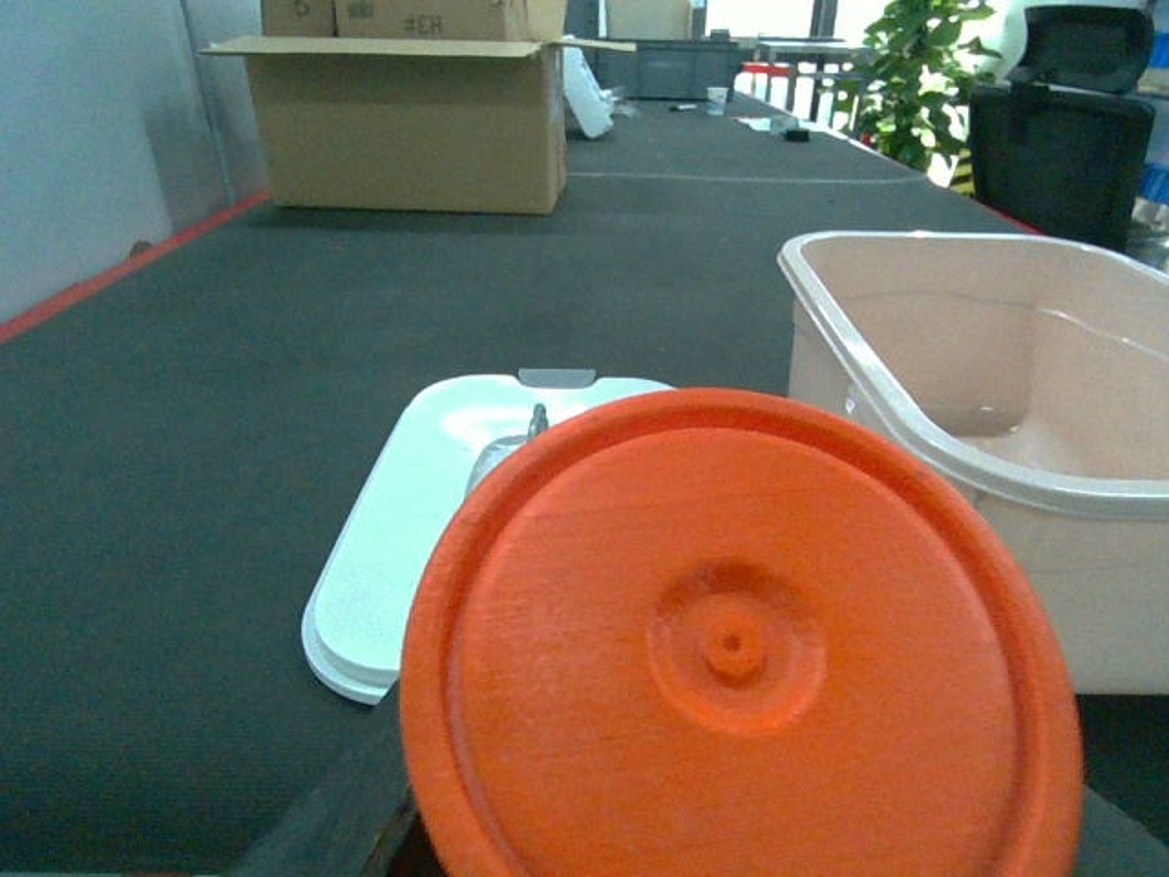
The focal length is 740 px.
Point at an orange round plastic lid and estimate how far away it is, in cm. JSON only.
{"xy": [720, 640], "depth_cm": 6.5}
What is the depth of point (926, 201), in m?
1.31
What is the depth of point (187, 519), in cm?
47.3
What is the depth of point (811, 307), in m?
0.41
